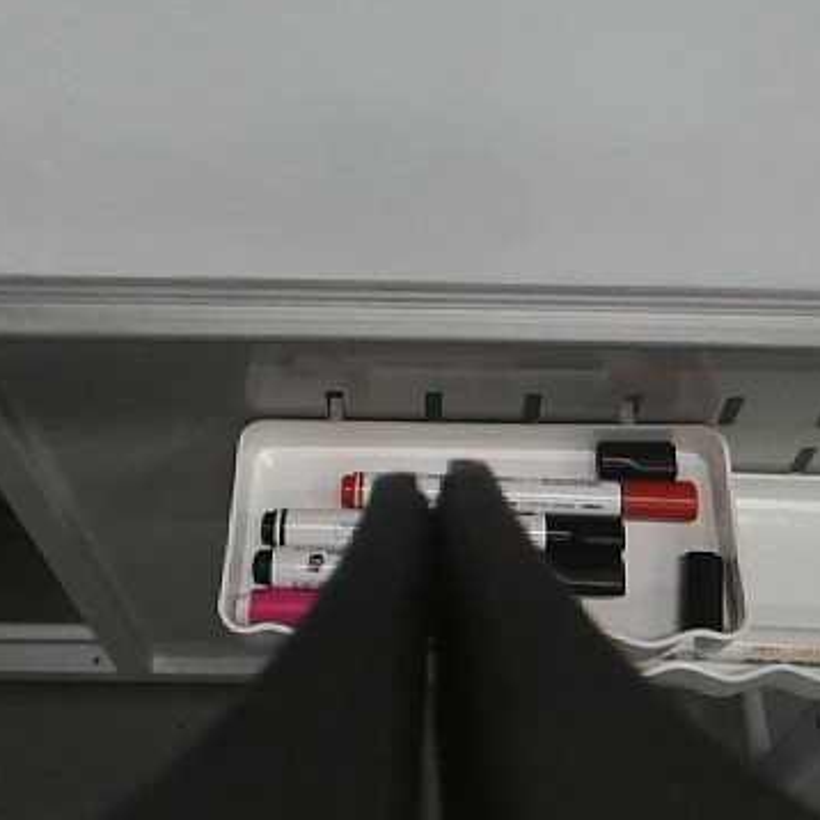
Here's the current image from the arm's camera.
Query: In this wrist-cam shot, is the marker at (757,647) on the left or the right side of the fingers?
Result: Right.
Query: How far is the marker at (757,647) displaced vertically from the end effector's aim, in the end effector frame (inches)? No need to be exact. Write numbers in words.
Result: Down: nine inches.
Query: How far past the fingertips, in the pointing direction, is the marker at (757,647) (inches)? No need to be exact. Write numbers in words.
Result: Ten inches.
